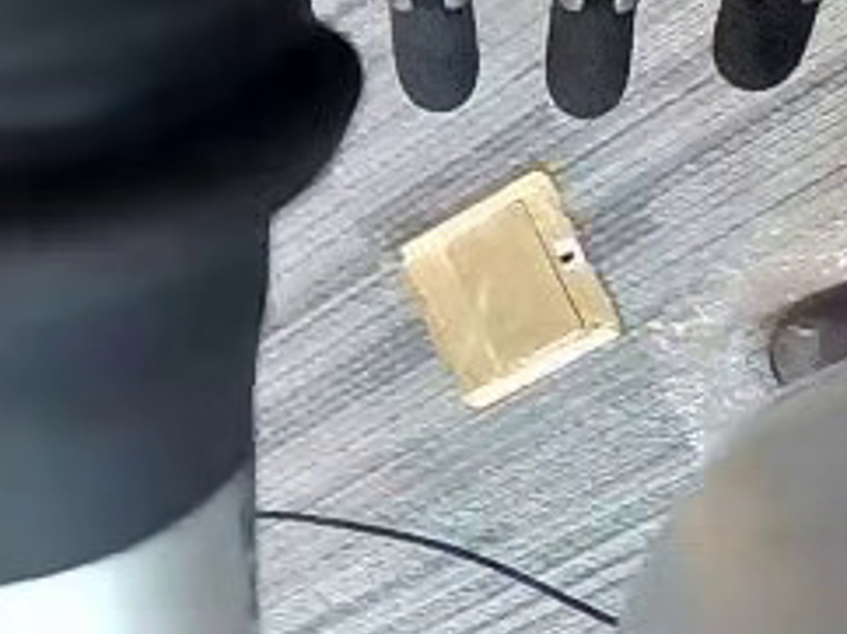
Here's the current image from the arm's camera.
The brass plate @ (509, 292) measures 11 centimeters across.
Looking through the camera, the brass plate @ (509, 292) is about 63 centimeters away.
